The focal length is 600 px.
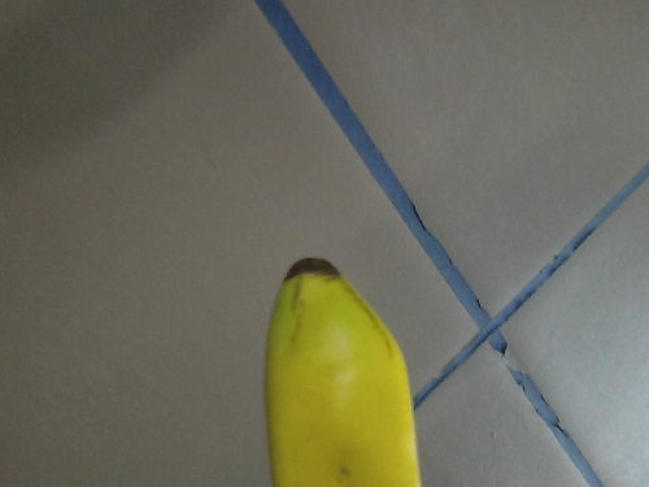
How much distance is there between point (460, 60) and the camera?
1.038 feet

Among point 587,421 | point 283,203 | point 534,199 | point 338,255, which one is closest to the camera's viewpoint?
point 283,203

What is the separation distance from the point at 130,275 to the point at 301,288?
0.526ft

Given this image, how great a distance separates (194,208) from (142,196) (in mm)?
25

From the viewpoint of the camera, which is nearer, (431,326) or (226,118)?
(226,118)

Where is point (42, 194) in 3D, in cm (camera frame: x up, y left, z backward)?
(2.1, 11.9, -25.1)

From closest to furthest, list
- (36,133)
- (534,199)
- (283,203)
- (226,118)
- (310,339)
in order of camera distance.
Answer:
(310,339) < (36,133) < (226,118) < (283,203) < (534,199)

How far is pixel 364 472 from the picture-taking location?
0.430ft

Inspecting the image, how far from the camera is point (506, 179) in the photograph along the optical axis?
358mm

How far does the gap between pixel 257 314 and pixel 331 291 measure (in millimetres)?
178

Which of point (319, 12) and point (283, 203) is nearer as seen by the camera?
point (319, 12)

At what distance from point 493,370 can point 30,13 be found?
34.0 cm

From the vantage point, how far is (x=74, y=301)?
0.895 feet

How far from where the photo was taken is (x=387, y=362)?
0.467ft

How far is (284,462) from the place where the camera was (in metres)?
0.136

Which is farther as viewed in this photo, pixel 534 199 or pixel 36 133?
pixel 534 199

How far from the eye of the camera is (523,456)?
46.0 centimetres

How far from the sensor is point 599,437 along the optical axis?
49.4 centimetres

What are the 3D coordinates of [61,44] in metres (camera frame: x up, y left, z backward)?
(0.078, 0.104, -0.235)

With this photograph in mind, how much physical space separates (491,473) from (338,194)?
0.266 m

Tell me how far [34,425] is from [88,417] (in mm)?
25

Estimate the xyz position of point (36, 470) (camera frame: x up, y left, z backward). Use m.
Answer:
(-0.113, 0.143, -0.293)

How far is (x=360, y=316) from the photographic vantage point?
0.472ft
